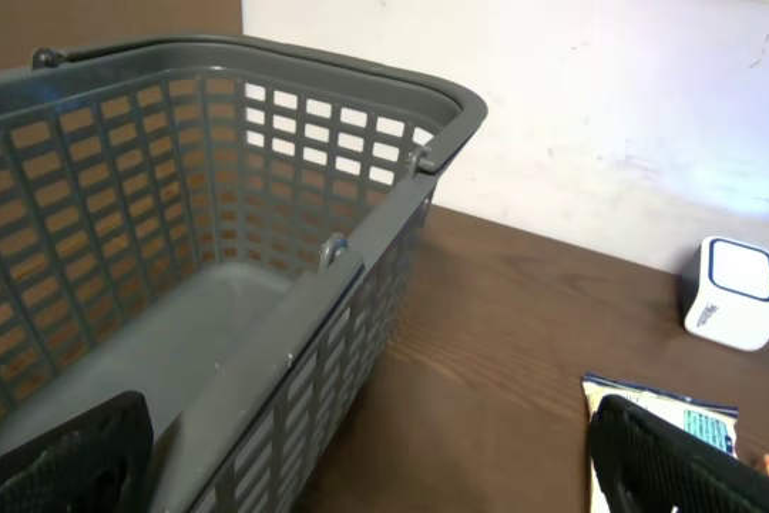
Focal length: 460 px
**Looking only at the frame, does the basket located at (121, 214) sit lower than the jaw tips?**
no

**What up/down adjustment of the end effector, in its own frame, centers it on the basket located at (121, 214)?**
down 7.7 cm

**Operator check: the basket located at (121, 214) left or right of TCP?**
left

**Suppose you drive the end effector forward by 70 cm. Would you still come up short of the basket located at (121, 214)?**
no

